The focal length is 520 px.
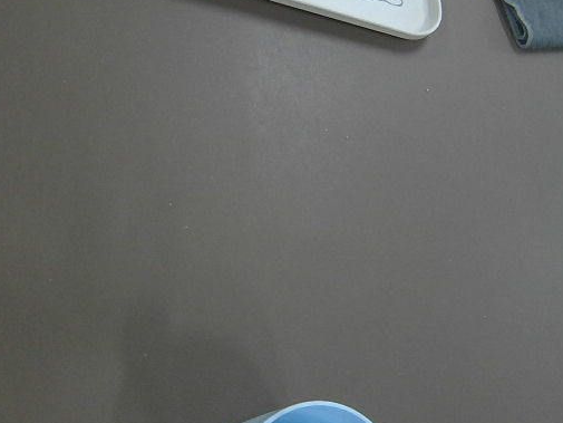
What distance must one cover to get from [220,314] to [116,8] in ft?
0.651

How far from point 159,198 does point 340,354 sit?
138mm

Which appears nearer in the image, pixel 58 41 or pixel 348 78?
pixel 58 41

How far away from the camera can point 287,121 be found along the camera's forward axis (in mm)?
342

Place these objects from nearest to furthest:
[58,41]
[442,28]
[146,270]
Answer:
[146,270], [58,41], [442,28]

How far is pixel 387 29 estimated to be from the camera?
1.270ft

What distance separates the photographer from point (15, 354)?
252 mm

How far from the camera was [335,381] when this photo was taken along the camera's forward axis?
298mm

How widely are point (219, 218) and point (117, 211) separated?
56mm

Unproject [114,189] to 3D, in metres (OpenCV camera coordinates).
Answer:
(-0.092, -0.012, 0.291)

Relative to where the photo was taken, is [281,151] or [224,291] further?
[281,151]

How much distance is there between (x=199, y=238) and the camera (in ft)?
0.978

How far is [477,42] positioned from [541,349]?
0.252 m

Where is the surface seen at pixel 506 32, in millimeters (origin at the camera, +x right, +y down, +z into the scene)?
(200, -158, 447)

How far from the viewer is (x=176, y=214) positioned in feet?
0.978

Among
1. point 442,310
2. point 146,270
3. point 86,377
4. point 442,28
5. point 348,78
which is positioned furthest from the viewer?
point 442,28

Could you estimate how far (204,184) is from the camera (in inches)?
12.18

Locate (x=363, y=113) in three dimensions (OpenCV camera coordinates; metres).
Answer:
(0.059, -0.070, 0.365)

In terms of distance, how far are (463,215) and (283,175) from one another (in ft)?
0.449

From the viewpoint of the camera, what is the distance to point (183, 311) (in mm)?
283

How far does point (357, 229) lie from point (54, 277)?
0.177 meters

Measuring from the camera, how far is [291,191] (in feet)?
1.073
